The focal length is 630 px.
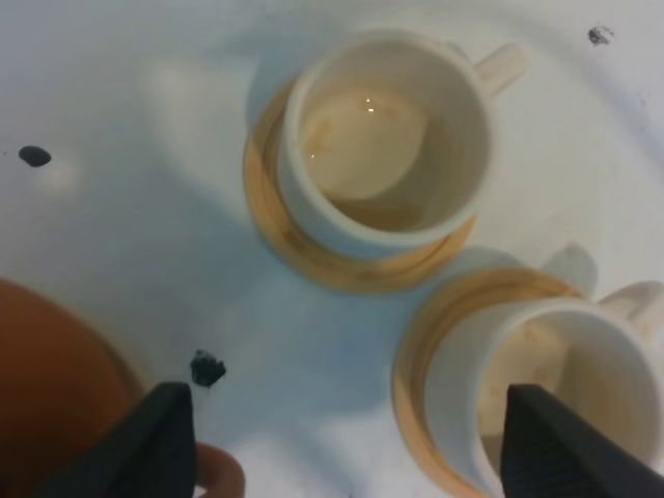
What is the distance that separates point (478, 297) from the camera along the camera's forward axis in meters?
0.19

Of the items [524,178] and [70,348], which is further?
[524,178]

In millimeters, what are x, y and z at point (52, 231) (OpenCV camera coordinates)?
(-79, -4, 180)

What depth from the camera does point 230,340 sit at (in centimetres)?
18.4

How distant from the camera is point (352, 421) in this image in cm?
18.7

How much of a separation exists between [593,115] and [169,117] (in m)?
0.13

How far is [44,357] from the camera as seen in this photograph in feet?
0.57

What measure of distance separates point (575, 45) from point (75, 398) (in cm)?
18.6

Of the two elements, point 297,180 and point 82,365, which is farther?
point 82,365

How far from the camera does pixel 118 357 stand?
0.18 metres

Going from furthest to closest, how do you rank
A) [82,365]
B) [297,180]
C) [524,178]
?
[524,178], [82,365], [297,180]

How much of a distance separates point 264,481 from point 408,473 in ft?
0.14

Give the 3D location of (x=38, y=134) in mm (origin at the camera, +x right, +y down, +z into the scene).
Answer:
(-83, -32, 182)

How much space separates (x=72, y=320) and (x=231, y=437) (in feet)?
0.18

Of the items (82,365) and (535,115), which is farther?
(535,115)

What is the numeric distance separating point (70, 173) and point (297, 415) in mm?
95

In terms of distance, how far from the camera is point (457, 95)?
16.6 centimetres

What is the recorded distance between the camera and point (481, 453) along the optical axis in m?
0.15

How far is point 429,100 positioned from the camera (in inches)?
6.91

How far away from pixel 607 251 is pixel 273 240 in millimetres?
107

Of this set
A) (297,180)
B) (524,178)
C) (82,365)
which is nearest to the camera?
(297,180)

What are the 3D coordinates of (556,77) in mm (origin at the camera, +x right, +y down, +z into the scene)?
(73, -54, 206)

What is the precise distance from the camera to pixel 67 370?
17.3 cm
